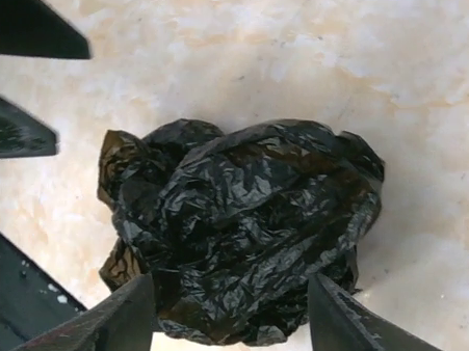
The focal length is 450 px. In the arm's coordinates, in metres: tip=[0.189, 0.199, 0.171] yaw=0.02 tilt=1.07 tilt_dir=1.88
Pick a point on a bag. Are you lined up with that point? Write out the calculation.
Bag: pixel (243, 221)
Going straight down, the gripper lands at: (281, 281)
Offset right in the picture ≈ -0.012 m
Offset up in the picture ≈ 0.025 m
Picture right, in the arm's axes = (cos(yaw), sin(yaw)) = (cos(0.02), sin(0.02)) = (1.000, 0.020)
Picture up, in the arm's axes = (-sin(yaw), cos(yaw)) = (-0.020, 1.000)
Move = offset right · picture right + offset up · picture up = -0.012 · (1.000, 0.020) + 0.025 · (-0.020, 1.000) = (-0.013, 0.025) m
New position = tip + move = (0.189, 0.199) + (-0.013, 0.025) = (0.176, 0.224) m
Length of the move = √((-0.013)² + 0.025²) = 0.028 m
Lined up (within 0.02 m)? 0.028 ≥ 0.02, so no
